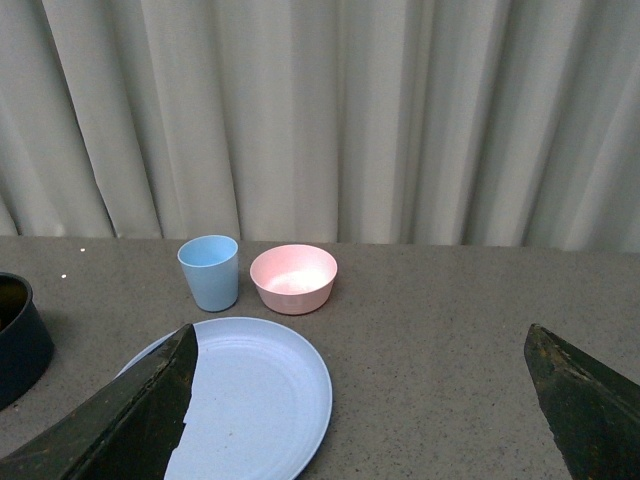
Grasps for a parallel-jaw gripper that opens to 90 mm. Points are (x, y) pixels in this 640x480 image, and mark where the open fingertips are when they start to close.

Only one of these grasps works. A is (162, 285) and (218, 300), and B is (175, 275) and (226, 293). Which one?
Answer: B

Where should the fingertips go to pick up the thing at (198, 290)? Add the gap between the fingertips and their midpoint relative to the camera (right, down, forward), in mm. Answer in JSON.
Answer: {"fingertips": [[180, 290], [249, 273]], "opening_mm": 88, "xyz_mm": [-134, 47, 511]}

